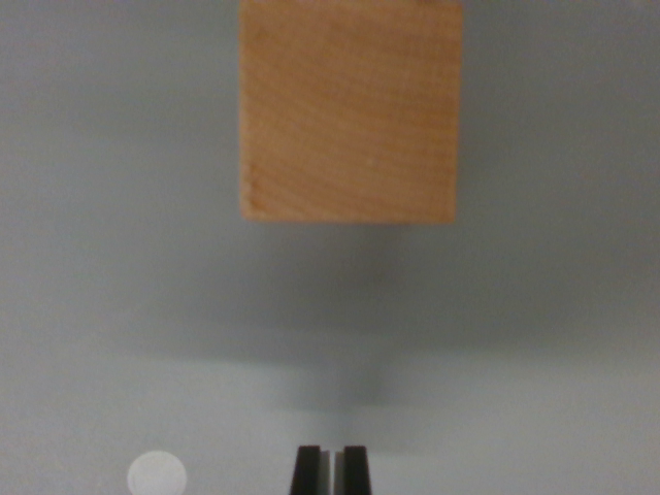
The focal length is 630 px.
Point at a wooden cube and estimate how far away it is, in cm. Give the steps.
Pixel: (350, 108)
Endpoints: (239, 111), (458, 111)
Apparent size = 458 - 239 = 219 px
Actual size ~ 4.3 cm
Distance from the camera = focal length * actual size / apparent size = 630 * 4.3 / 219 = 12.4 cm
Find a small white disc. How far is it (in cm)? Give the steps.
Pixel: (156, 474)
Endpoints: (127, 472), (186, 472)
Apparent size = 186 - 127 = 59 px
Actual size ~ 1.5 cm
Distance from the camera = focal length * actual size / apparent size = 630 * 1.5 / 59 = 16.0 cm
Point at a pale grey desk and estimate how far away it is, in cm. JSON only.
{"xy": [114, 259], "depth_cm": 16.6}
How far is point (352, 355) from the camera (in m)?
0.171
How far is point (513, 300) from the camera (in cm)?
17.3
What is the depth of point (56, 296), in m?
0.165
